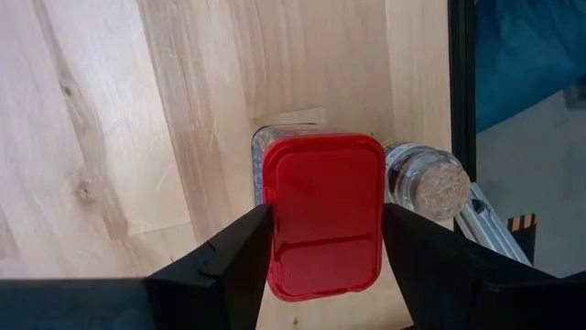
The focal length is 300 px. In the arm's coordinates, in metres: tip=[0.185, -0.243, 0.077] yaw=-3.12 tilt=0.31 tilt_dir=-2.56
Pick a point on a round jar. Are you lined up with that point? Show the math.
Round jar: at (426, 180)
Spot straight below the gripper: (322, 219)
Gap right in the image ≈ 0.061 m
Gap up in the image ≈ 0.006 m
Image right, in the arm's axes = (cos(yaw), sin(yaw)) = (cos(-3.12), sin(-3.12)) = (-1.000, -0.022)
Image up, in the arm's axes = (-sin(yaw), cos(yaw)) = (0.022, -1.000)
Move = gap right × image right + gap up × image up = 0.061 × (-1.000, -0.022) + 0.006 × (0.022, -1.000) = (-0.061, -0.007) m
Target = tip + move = (0.185, -0.243) + (-0.061, -0.007) = (0.124, -0.250) m
Length of the move = √((-0.061)² + (-0.007)²) = 0.061 m
Lined up (within 0.02 m)? 0.061 ≥ 0.02, so no
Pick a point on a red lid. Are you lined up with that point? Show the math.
Red lid: at (322, 169)
Spot straight below the gripper: (322, 219)
Gap right in the image ≈ -0.001 m
Gap up in the image ≈ 0.019 m
Image right, in the arm's axes = (cos(yaw), sin(yaw)) = (cos(-3.12), sin(-3.12)) = (-1.000, -0.022)
Image up, in the arm's axes = (-sin(yaw), cos(yaw)) = (0.022, -1.000)
Move = gap right × image right + gap up × image up = -0.001 × (-1.000, -0.022) + 0.019 × (0.022, -1.000) = (0.001, -0.019) m
Target = tip + move = (0.185, -0.243) + (0.001, -0.019) = (0.186, -0.262) m
Length of the move = √(0.001² + (-0.019)²) = 0.019 m
Lined up (within 0.02 m)? 0.019 < 0.02, so yes
